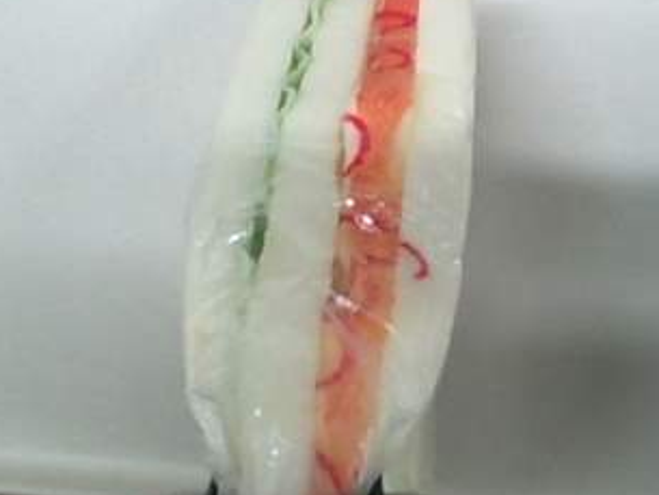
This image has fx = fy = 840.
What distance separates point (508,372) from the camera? 10.8 in
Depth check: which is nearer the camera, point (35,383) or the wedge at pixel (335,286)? the wedge at pixel (335,286)
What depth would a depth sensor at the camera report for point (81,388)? 11.7 in
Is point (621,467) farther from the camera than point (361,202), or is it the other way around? point (621,467)
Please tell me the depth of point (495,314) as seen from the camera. 10.6 in
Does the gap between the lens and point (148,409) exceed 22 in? no
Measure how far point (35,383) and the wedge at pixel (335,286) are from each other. 7.7 in
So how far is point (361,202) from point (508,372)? 5.9 in
